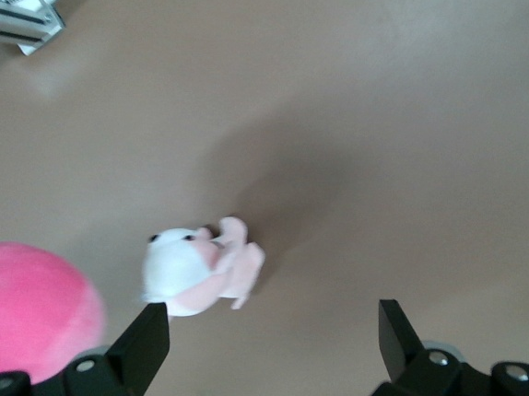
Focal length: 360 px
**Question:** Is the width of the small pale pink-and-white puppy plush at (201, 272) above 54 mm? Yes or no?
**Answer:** Yes.

